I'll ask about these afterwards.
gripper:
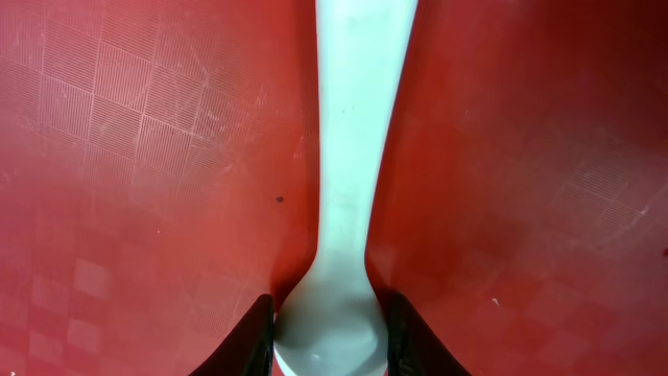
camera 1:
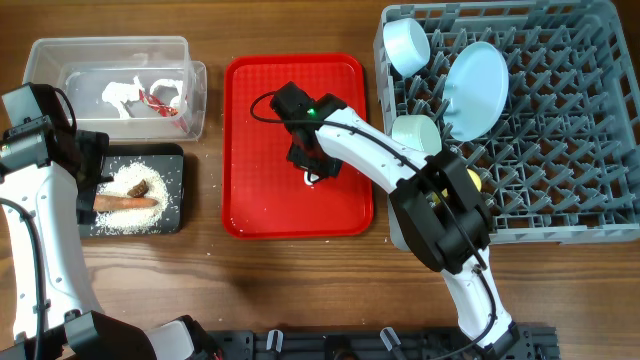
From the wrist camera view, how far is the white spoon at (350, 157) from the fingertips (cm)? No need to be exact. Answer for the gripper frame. 5
